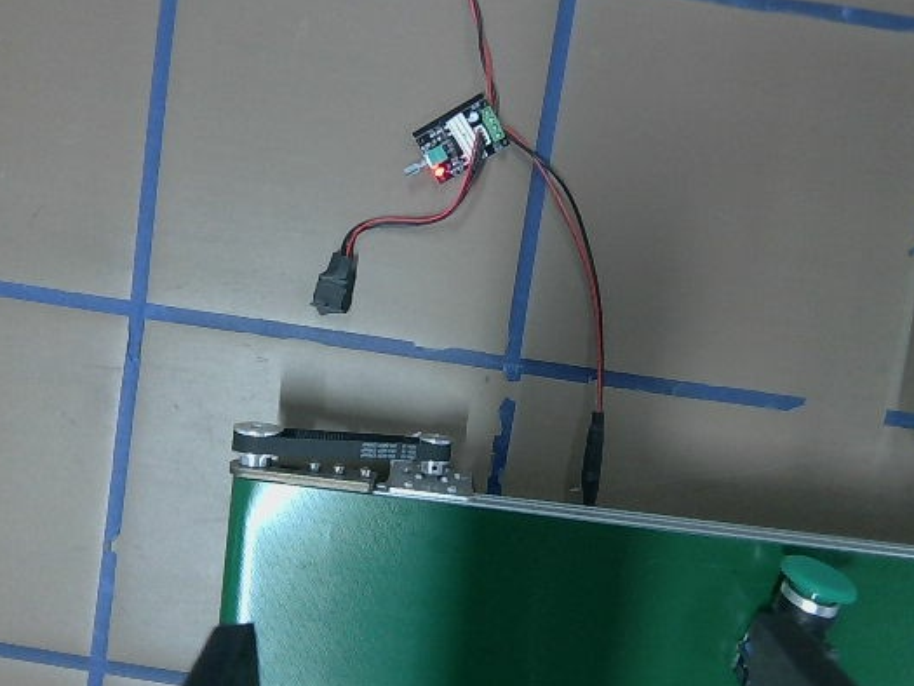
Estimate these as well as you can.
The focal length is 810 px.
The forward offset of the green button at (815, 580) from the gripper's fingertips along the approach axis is 254 millimetres.
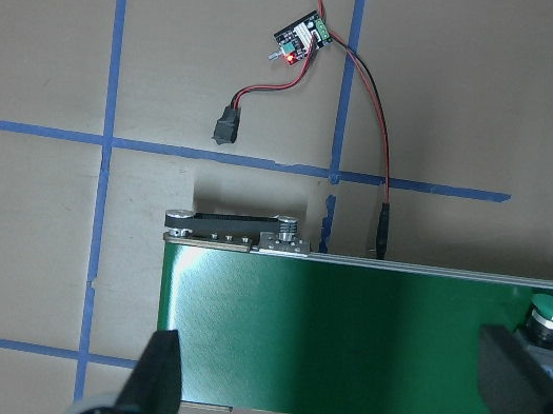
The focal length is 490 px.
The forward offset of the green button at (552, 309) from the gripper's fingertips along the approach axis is 248 millimetres.
